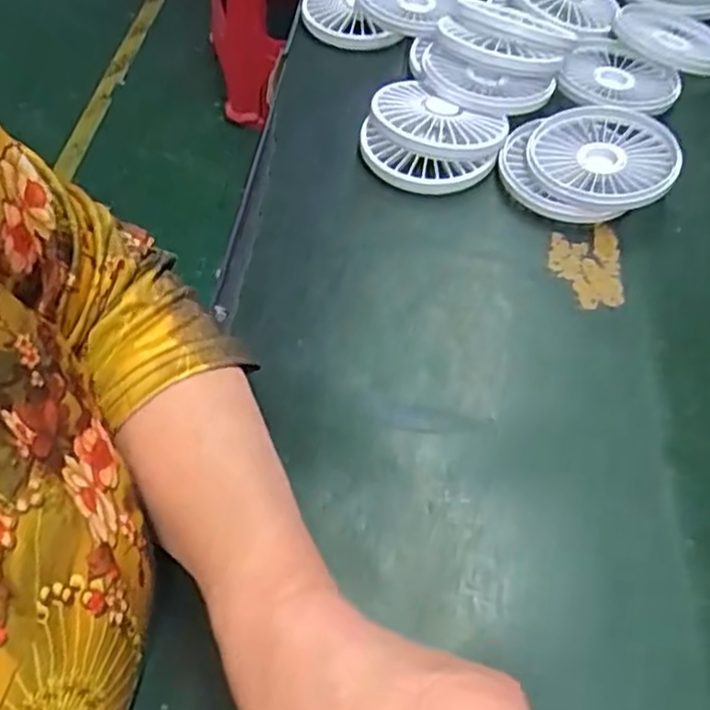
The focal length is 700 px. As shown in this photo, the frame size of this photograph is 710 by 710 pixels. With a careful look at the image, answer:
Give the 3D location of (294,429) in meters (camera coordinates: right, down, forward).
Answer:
(-0.029, 0.036, 0.341)

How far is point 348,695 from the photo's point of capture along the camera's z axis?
188mm

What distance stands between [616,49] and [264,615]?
511mm

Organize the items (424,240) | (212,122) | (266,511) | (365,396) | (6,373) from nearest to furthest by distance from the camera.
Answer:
(6,373), (266,511), (365,396), (424,240), (212,122)

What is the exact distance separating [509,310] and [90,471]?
23.8 cm

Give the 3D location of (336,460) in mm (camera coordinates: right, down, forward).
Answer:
(-9, 50, 332)

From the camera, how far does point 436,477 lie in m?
0.325

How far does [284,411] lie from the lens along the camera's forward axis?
34.3 centimetres

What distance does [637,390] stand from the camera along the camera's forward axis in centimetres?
35.5

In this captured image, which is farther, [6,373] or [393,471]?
[393,471]

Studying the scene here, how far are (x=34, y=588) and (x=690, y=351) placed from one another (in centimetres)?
32.5

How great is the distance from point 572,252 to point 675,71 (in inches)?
9.00

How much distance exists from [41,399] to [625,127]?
407mm

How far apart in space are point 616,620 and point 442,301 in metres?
0.180

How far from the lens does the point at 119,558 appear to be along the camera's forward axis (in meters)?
0.233

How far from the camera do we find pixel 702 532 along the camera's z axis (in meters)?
0.319

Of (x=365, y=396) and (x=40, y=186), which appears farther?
(x=365, y=396)

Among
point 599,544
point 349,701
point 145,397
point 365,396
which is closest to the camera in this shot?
point 349,701

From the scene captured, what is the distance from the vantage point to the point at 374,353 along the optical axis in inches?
14.40

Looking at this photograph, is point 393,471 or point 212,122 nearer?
point 393,471

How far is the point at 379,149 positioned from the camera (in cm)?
44.3

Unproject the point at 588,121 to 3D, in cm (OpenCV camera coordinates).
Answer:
(15.5, -15.5, 46.7)

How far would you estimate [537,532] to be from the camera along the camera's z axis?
1.022ft
